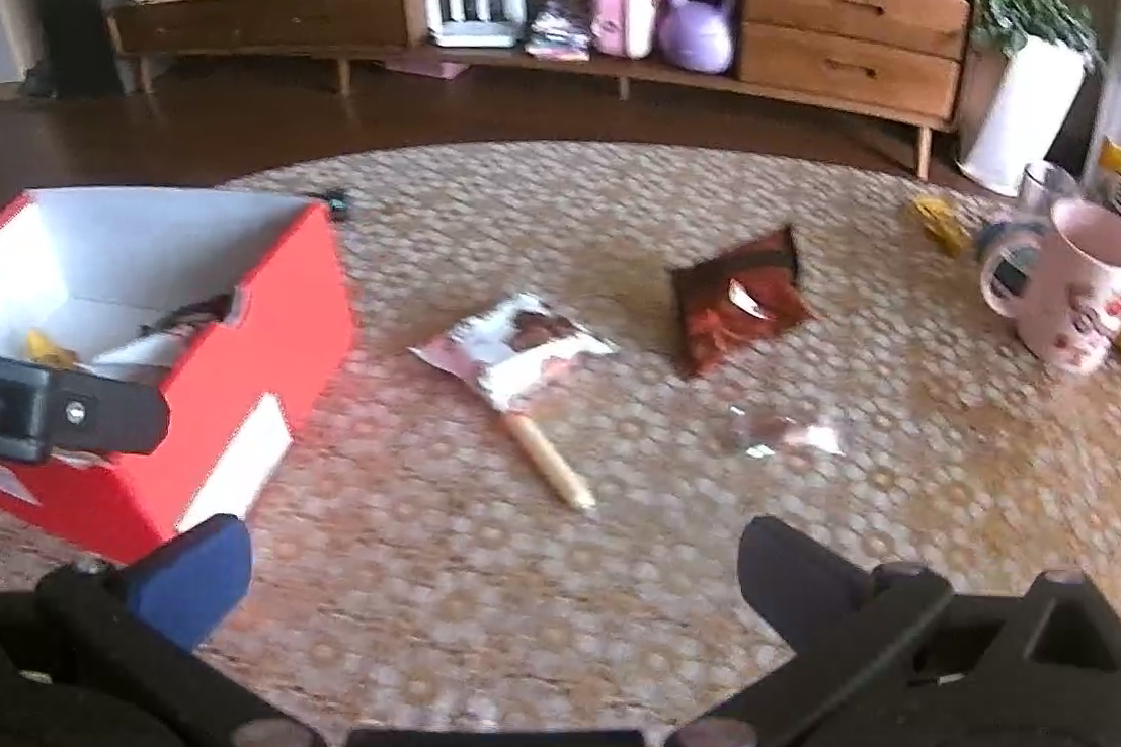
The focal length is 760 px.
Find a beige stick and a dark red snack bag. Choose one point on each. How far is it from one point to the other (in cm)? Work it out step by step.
Beige stick: at (523, 426), depth ≈ 42.0 cm
Dark red snack bag: at (742, 299), depth ≈ 42.9 cm
Offset in the image plane ≈ 14.9 cm
Depth offset = 42.9 - 42.0 = 0.9 cm
Straight-line distance = √(offset in the image plane² + depth offset²) = √(14.9² + 0.9²) = 14.9 cm
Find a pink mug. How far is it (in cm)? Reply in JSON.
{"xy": [1085, 284], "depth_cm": 37.5}
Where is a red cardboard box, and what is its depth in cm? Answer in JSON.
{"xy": [84, 266], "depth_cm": 53.5}
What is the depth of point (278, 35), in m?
1.982
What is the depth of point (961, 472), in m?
0.373
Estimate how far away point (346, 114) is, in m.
1.981
